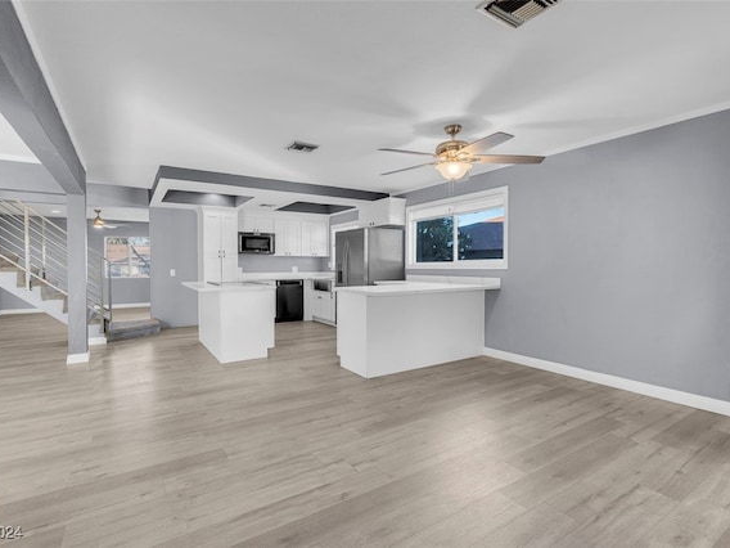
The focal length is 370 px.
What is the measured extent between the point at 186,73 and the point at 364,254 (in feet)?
12.6

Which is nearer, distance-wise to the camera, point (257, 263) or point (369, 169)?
point (369, 169)

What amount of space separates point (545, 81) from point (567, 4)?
79 cm

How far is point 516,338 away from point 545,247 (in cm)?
113

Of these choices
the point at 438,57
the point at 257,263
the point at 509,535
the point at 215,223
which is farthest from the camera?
the point at 257,263

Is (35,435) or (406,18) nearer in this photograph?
(406,18)

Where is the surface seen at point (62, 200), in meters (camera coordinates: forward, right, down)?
(6.06, -4.99, -1.22)

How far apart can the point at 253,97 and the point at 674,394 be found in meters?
4.21

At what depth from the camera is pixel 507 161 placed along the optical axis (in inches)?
123

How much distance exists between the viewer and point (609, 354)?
363cm

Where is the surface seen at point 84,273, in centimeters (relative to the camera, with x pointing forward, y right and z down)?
(453, -346, -1)

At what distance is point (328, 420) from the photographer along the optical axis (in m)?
2.79

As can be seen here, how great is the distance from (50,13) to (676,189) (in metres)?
4.45

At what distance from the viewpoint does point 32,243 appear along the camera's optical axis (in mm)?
8707

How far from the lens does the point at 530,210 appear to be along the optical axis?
4.32m

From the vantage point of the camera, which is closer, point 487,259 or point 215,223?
point 487,259

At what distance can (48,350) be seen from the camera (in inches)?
200

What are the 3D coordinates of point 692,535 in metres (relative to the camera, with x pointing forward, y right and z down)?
(1.65, 1.43, 1.15)

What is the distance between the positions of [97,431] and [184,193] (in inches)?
181

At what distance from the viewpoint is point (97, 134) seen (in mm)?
3471

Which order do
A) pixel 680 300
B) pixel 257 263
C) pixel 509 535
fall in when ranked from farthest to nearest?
pixel 257 263, pixel 680 300, pixel 509 535

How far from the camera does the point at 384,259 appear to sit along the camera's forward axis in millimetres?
6024

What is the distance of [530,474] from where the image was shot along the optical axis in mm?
2089
